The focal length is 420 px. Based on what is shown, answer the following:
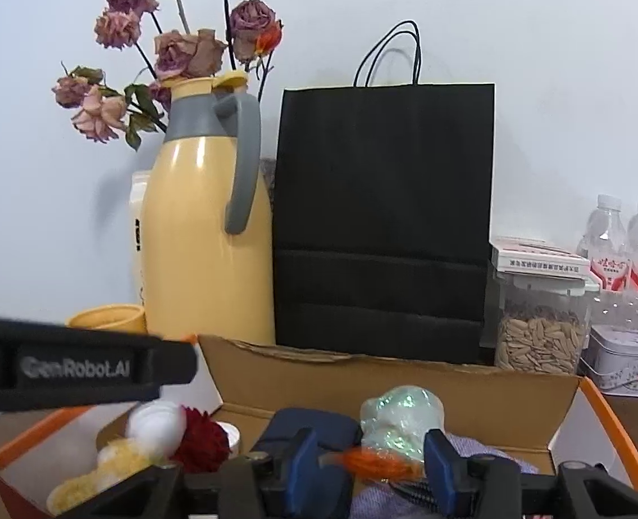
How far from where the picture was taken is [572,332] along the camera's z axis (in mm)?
378

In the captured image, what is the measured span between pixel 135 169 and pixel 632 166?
0.79 meters

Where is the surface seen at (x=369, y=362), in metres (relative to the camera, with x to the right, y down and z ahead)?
(0.038, 0.077, 0.307)

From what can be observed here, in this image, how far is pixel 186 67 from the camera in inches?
16.32

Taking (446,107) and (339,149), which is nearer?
(446,107)

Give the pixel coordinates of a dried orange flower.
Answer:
(373, 461)

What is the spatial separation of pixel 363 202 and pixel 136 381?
0.39m

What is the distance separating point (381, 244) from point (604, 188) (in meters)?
0.32

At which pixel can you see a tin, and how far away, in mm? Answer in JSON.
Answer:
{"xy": [630, 367], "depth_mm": 352}

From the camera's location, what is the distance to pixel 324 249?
48.9cm

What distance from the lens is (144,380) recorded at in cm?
10.5

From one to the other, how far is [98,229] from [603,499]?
863 mm

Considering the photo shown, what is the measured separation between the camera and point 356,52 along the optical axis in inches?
21.71

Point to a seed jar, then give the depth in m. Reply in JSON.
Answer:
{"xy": [538, 333], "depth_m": 0.393}

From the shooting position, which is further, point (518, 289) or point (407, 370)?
point (518, 289)

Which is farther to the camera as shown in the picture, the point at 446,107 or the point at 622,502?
the point at 446,107

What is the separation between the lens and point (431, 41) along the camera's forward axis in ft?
1.69

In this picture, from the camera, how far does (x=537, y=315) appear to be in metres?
0.40

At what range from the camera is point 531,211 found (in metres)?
0.50

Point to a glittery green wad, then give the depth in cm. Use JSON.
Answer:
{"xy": [401, 411], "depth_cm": 23.6}

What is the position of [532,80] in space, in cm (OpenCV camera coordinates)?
(27.4, -25.8, 47.8)
